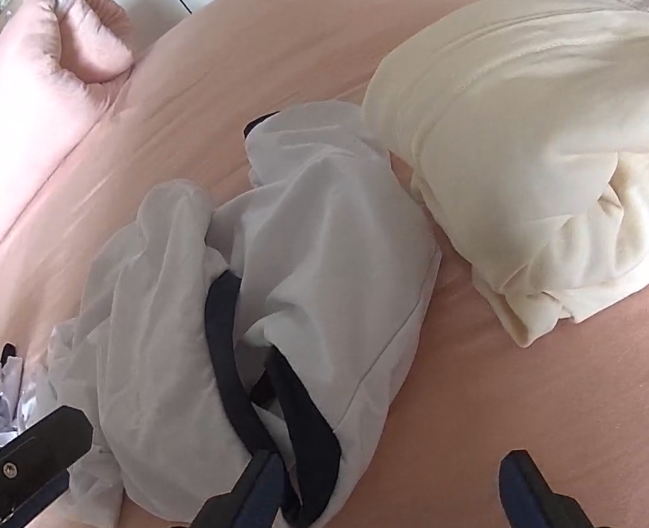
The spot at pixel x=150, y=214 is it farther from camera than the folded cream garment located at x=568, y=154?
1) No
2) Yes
2) Yes
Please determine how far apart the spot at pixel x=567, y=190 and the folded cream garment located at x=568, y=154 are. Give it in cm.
0.9 cm
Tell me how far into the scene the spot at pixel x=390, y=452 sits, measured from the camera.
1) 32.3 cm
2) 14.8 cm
2) 14.8 cm
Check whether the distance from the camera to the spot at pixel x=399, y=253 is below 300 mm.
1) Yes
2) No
1) Yes
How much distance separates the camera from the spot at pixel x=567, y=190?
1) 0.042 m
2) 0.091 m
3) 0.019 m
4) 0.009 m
2) 0.091 m
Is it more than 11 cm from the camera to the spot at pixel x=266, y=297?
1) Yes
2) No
1) Yes
